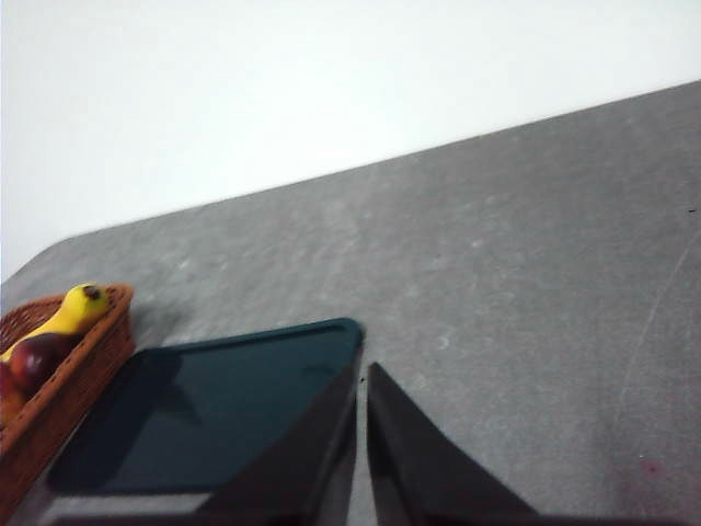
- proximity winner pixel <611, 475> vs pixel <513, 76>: pixel <611, 475>
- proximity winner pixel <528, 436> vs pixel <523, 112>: pixel <528, 436>
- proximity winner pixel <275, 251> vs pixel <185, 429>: pixel <185, 429>
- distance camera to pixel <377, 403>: 9.9 centimeters
